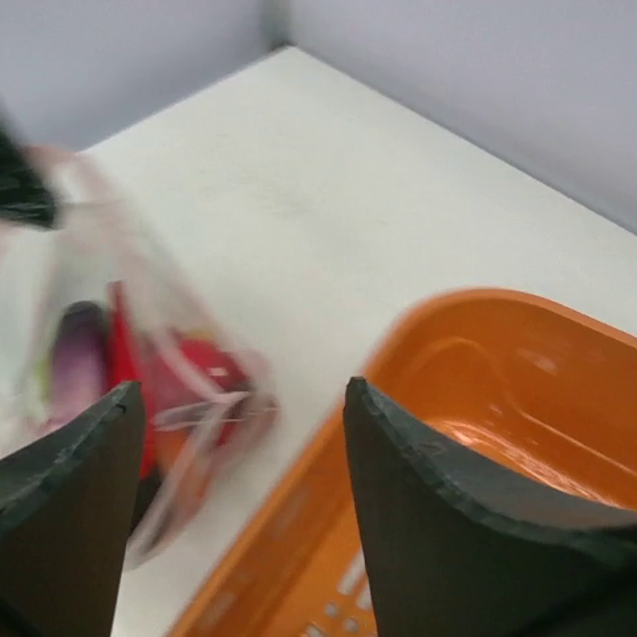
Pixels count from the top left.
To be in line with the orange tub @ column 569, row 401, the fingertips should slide 9 in right.
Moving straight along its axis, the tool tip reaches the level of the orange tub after 4 in.
